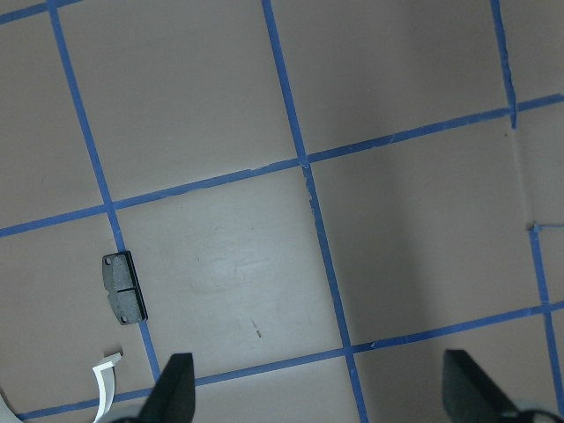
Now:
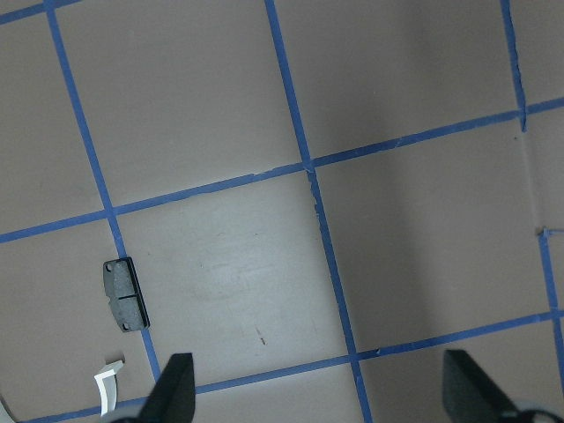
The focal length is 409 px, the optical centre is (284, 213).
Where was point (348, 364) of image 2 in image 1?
[343, 357]
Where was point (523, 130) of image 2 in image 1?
[514, 127]
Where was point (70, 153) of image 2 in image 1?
[71, 149]
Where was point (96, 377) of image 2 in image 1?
[94, 369]
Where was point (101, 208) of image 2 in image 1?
[101, 203]
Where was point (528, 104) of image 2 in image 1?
[518, 102]
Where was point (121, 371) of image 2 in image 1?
[119, 363]
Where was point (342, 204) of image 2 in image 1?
[337, 199]
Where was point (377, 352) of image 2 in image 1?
[371, 345]
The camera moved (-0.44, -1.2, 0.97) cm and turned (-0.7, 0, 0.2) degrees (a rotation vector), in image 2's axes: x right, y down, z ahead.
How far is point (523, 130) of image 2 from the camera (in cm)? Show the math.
Match in image 1: (514, 127)
Lens distortion: small
With the camera's turn undone = (514, 127) rotated by (0.7, 0, -0.2) degrees = (514, 121)
Shift in x = 514 − 523 = -9 px, too small to triangulate
Depth ≈ 45.1 cm
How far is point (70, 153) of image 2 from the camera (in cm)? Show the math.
Match in image 1: (71, 149)
Lens distortion: small
With the camera's turn undone = (71, 149) rotated by (0.7, 0, -0.2) degrees = (70, 145)
Shift in y = 145 − 153 = -8 px, too small to triangulate
Depth ≈ 47.4 cm
